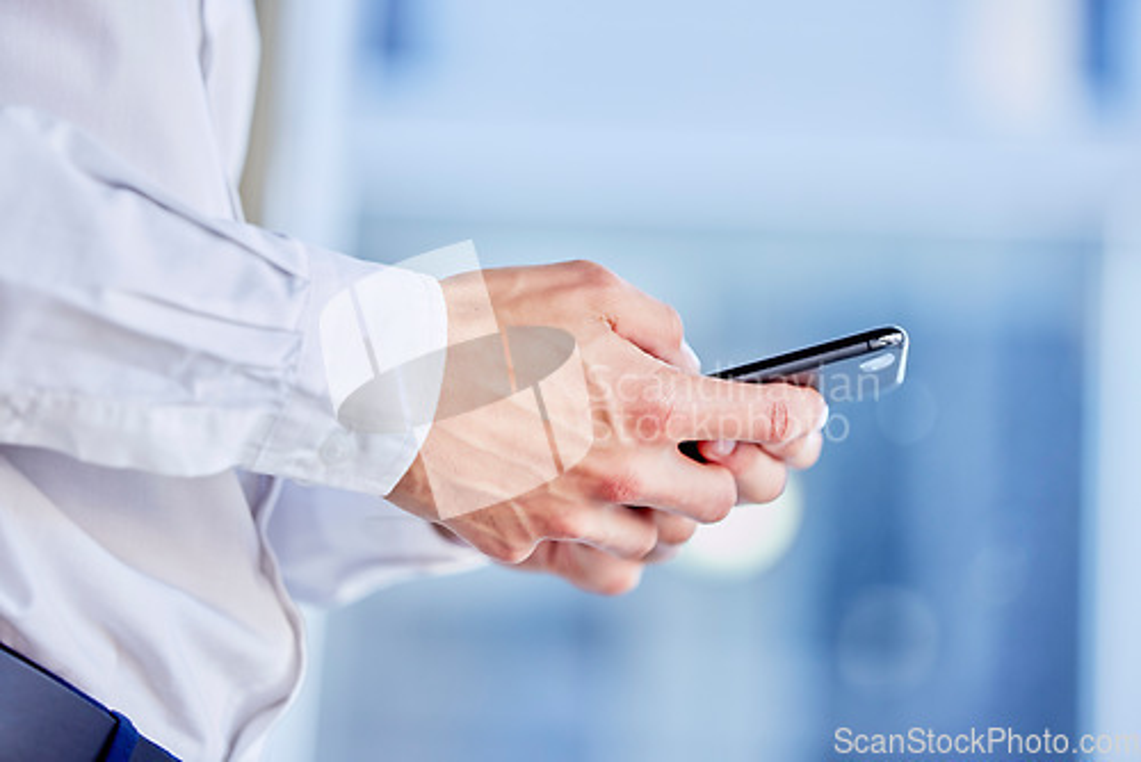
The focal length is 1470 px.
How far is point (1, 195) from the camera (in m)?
0.492
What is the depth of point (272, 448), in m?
0.550
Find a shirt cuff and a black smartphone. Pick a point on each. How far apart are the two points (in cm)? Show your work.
Shirt cuff: at (336, 363), depth ≈ 54.9 cm
Black smartphone: at (831, 368), depth ≈ 65.0 cm
Difference across the image ≈ 20.3 cm
Depth difference = 65.0 - 54.9 = 10.1 cm
Distance = √(difference across the image² + depth difference²) = √(20.3² + 10.1²) = 22.7 cm
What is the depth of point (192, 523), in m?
0.625
